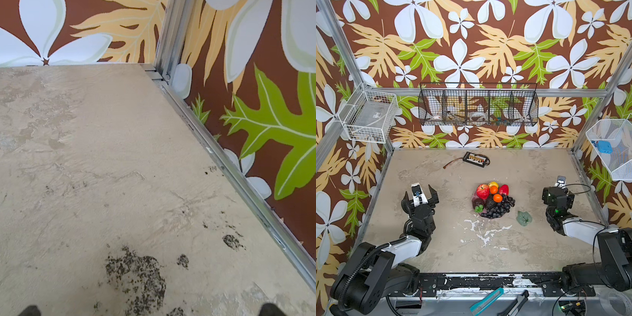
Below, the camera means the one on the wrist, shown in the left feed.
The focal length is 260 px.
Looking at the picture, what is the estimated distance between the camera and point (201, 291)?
21.5 cm

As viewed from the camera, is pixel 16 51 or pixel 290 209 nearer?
pixel 290 209

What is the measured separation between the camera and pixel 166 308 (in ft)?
0.654

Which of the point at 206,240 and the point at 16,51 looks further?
the point at 16,51

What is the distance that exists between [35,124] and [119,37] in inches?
9.41

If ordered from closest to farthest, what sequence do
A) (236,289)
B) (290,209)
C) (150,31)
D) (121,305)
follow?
(121,305)
(236,289)
(290,209)
(150,31)

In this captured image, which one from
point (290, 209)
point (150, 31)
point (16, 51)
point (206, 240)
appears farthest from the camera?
point (150, 31)

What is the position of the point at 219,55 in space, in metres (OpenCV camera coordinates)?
(0.097, -0.151, 0.422)

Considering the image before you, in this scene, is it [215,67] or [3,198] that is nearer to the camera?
[3,198]

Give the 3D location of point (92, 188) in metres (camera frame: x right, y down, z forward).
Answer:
(-0.068, 0.030, 0.262)

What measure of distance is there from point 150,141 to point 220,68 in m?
0.181

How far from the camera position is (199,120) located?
47.3cm

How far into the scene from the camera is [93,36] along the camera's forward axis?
1.450ft

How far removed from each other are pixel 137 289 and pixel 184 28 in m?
0.423

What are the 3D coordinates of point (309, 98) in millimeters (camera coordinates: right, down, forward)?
(173, -62, 306)

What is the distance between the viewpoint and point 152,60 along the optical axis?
52.6cm

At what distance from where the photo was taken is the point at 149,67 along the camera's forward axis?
51.3 cm

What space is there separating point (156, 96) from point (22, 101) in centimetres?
19.3

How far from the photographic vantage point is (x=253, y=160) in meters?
0.393

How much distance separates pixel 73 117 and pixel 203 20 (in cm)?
27.1

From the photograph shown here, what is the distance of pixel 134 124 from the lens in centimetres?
35.1

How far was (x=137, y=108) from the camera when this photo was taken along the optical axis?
377 millimetres

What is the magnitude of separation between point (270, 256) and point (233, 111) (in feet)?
0.726
